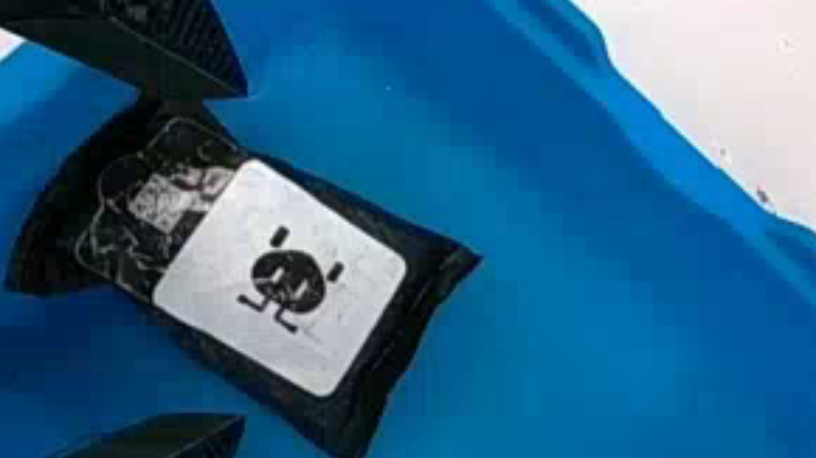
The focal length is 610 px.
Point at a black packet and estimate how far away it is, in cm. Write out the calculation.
Position in the image: (294, 282)
Edges: (58, 173), (411, 354)
Size in pixels = √((411 − 58)² + (354 − 173)²) = 397 px
True size ≈ 12.6 cm
Distance from the camera = focal length × true size / size in pixels = 610 × 12.6 / 397 = 19.4 cm
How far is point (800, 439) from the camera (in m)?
0.251
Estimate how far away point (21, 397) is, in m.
0.210
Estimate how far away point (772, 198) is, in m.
0.276
